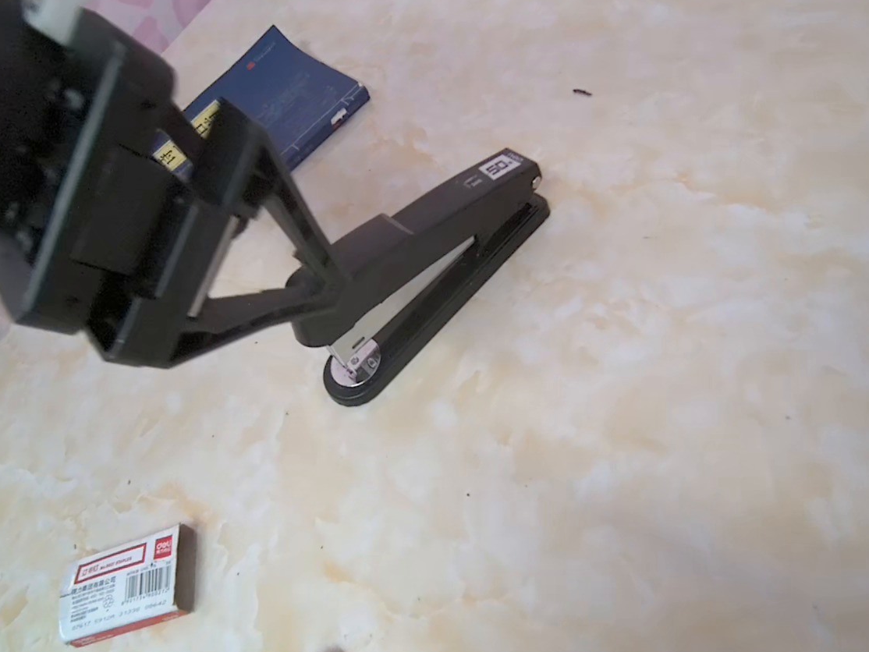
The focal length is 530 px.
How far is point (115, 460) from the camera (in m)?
0.316
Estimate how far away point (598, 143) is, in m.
0.301
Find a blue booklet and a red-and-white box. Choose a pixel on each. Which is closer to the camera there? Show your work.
Blue booklet: pixel (289, 91), depth: about 41.7 cm
Red-and-white box: pixel (128, 588), depth: about 25.7 cm
Depths: 25.7 < 41.7
Closer: red-and-white box
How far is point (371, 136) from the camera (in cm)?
37.5
